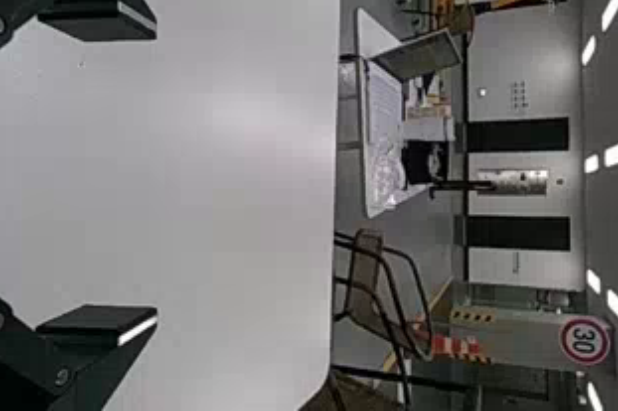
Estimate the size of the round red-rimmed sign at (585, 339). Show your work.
Physical size ≈ 47.1 cm
Edges: (585, 318), (585, 364)
Apparent size = 364 − 318 = 46 px
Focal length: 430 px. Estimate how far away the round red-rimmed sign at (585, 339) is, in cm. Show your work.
Depth = focal length × physical size / apparent size = 430 × 47.1 / 46 = 440.3 cm
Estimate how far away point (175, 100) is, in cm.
41.5
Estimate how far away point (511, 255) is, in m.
10.343
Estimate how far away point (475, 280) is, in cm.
1061.4
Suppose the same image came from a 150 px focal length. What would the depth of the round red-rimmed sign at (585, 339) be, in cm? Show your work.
Depth = focal length × physical size / apparent size = 150 × 47.1 / 46 = 153.6 cm
